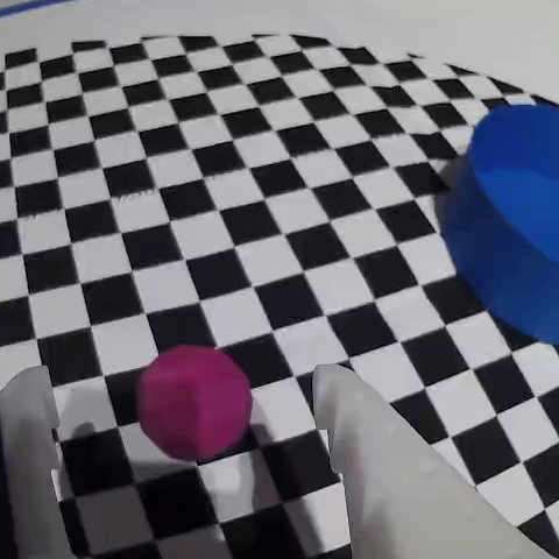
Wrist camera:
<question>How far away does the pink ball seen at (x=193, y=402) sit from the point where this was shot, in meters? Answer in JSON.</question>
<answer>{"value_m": 0.175}</answer>
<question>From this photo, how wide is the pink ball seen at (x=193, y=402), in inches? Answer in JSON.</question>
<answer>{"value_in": 1.3}</answer>
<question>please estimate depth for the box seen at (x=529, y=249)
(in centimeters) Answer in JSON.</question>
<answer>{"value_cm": 20.0}</answer>
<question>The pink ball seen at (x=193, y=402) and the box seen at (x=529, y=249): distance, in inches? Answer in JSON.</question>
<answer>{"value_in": 4.8}</answer>
